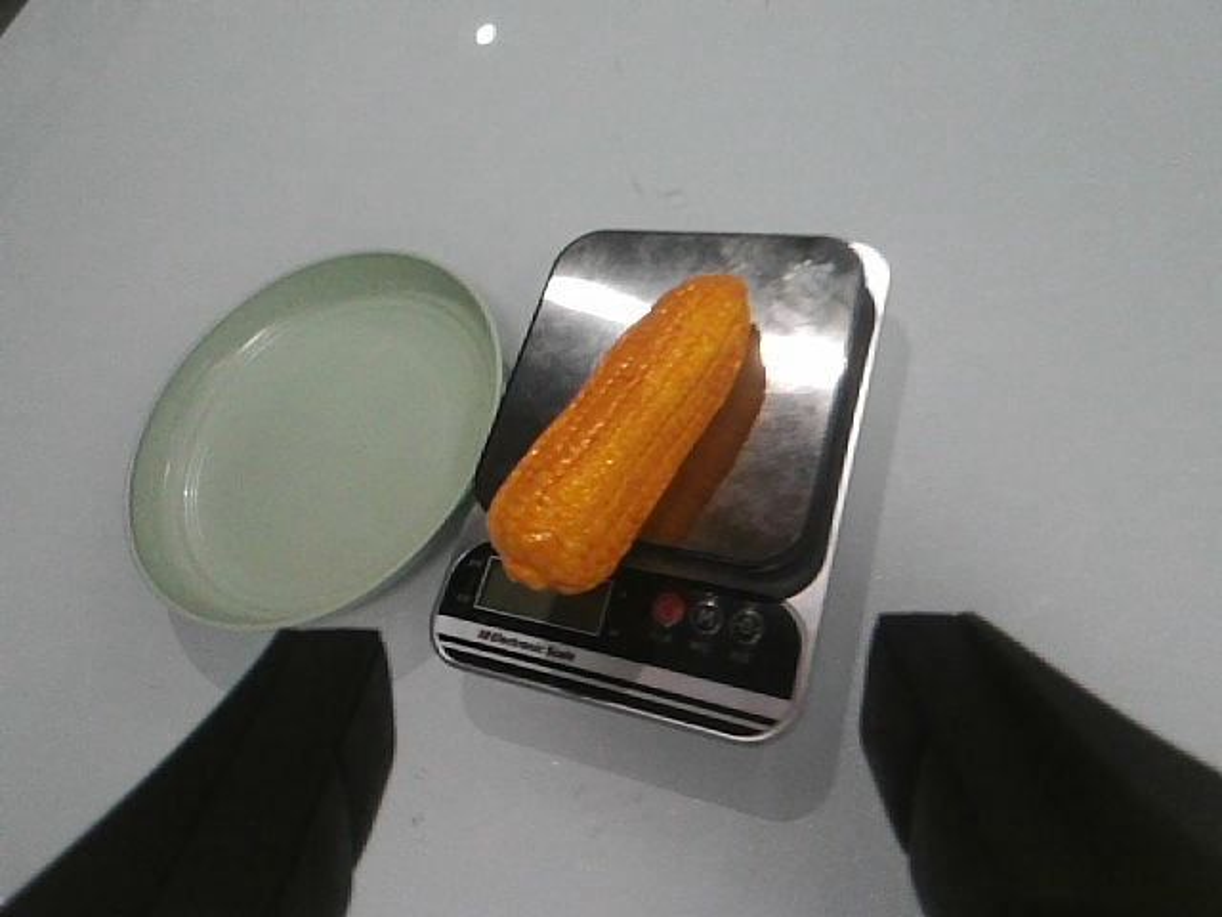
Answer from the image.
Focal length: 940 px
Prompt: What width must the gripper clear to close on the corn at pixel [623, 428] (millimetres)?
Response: Maybe 44 mm.

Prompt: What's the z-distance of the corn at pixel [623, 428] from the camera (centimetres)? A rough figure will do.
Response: It's 32 cm away.

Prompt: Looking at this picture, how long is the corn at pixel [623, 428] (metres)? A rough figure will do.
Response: About 0.13 m.

